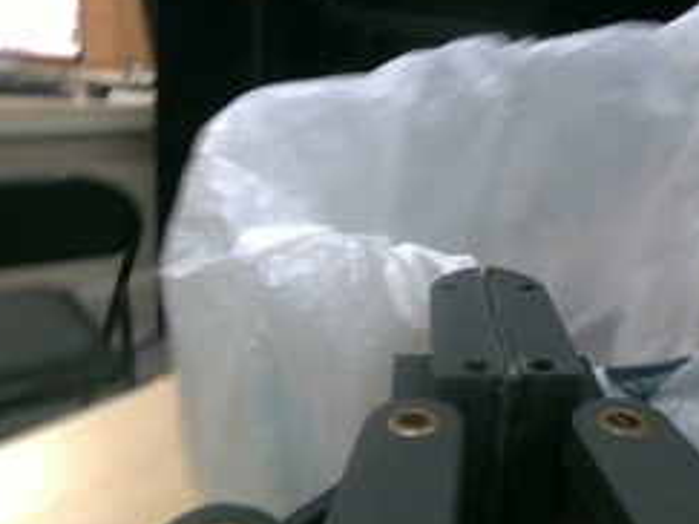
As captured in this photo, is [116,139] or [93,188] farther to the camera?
[116,139]

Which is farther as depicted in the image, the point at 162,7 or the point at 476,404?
the point at 162,7

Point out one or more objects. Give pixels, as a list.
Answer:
- bag (562, 154)

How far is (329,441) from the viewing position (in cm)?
12.6

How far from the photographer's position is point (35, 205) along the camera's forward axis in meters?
0.99

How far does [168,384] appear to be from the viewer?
0.68 m

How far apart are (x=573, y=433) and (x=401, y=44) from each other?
1.53m

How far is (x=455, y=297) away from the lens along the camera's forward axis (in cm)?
10.0

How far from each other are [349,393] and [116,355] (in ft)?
3.79

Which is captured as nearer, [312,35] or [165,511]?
[165,511]

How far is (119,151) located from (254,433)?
1.70 m

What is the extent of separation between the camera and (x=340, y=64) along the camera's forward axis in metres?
1.61

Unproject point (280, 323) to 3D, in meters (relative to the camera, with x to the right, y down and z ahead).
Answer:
(-0.014, 0.013, 0.130)

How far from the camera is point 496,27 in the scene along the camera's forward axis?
1.34 meters

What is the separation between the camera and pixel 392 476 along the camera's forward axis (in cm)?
6.1

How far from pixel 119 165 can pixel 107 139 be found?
7.2 cm

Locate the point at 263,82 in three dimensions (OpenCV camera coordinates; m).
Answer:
(-0.207, -0.444, 1.594)

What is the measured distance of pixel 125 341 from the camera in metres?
1.24
